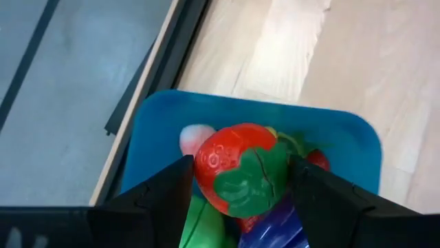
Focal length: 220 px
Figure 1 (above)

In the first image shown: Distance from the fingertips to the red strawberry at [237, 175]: 1.8 cm.
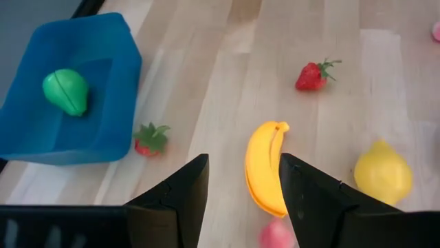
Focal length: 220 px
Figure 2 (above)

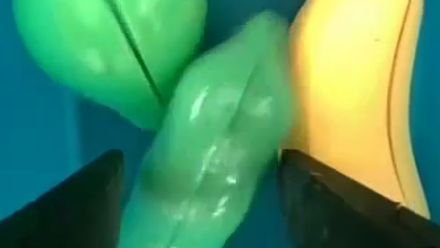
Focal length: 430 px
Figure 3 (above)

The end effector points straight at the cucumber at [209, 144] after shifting 0.0 cm to the right and 1.0 cm up.
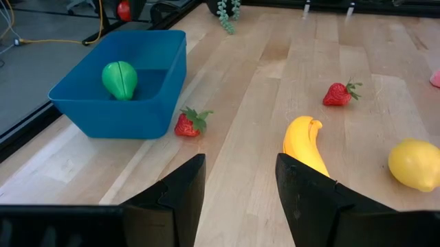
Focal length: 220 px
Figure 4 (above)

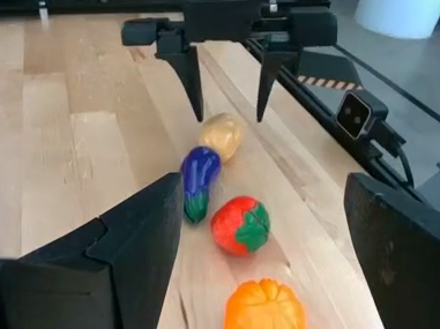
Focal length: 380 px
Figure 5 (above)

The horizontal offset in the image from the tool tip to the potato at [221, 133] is 2.0 cm to the left.
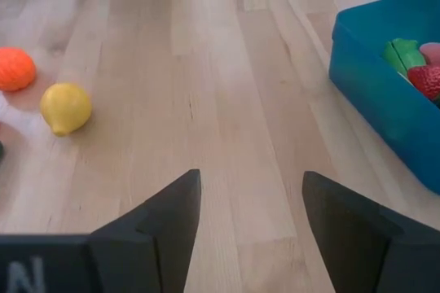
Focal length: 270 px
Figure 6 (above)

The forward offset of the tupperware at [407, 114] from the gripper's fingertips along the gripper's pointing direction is 10.9 cm.
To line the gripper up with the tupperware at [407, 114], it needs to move 13.3 cm to the right.
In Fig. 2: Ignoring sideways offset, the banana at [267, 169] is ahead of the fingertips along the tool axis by 8.6 cm.
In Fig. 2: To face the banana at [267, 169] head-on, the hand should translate 3.2 cm to the right and 5.4 cm down.
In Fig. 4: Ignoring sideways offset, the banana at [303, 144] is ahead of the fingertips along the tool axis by 10.6 cm.
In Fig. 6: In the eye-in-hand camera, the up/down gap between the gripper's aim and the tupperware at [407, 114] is 0.5 cm up.
